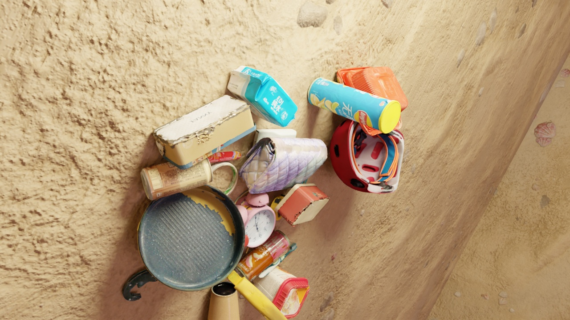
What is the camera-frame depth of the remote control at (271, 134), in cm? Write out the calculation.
Edges: (254, 138), (296, 131)
Actual size across the view ≈ 9.6 cm
Size in pixels = sqrt((296 - 254)^2 + (138 - 131)^2) = 43 px
Focal length ≈ 410 px
Distance from the camera = focal length * actual size / size in pixels = 410 * 9.6 / 43 = 91.5 cm
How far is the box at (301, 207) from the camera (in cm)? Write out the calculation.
Edges: (316, 186), (286, 220)
Actual size across the view ≈ 11.3 cm
Size in pixels = sqrt((316 - 286)^2 + (220 - 186)^2) = 45 px
Distance from the camera = focal length * actual size / size in pixels = 410 * 11.3 / 45 = 103.0 cm
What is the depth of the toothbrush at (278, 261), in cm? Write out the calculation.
Edges: (260, 278), (296, 243)
Actual size across the view ≈ 13.3 cm
Size in pixels = sqrt((296 - 260)^2 + (278 - 243)^2) = 50 px
Distance from the camera = focal length * actual size / size in pixels = 410 * 13.3 / 50 = 109.1 cm
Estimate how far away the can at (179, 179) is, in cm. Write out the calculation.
Edges: (142, 185), (211, 167)
Actual size across the view ≈ 12.7 cm
Size in pixels = sqrt((211 - 142)^2 + (185 - 167)^2) = 71 px
Distance from the camera = focal length * actual size / size in pixels = 410 * 12.7 / 71 = 73.3 cm
